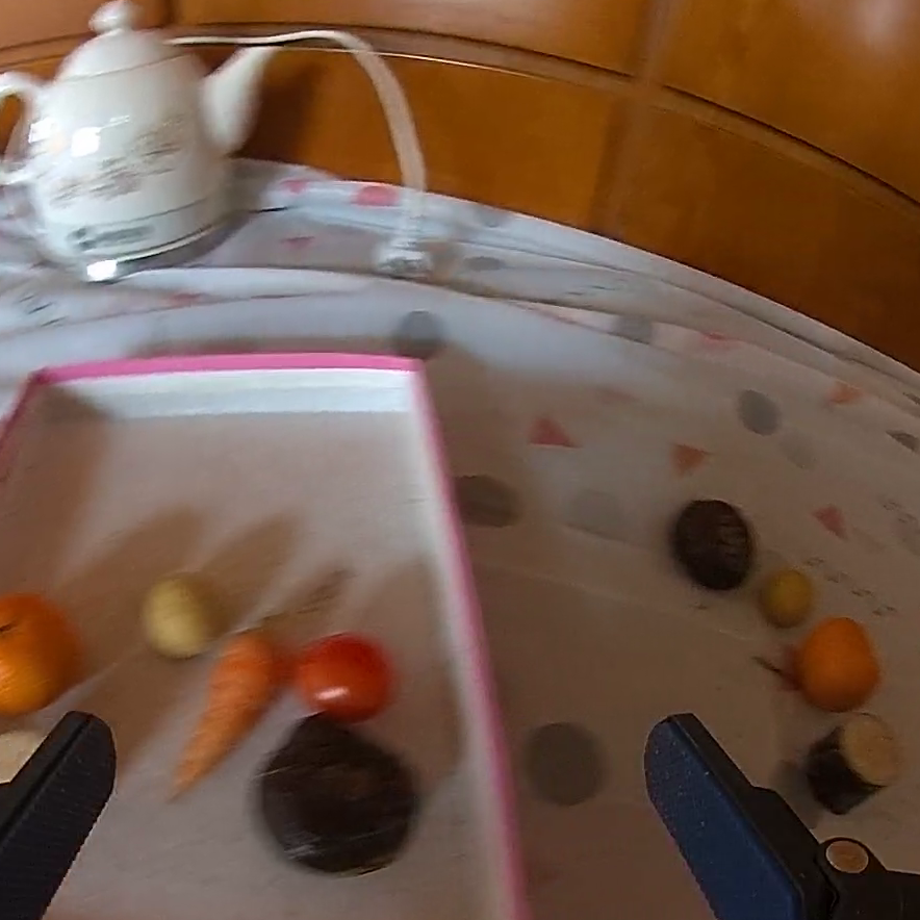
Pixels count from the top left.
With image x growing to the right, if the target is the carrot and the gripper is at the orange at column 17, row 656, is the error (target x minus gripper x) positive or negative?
Positive.
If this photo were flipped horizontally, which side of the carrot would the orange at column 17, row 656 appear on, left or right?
Right.
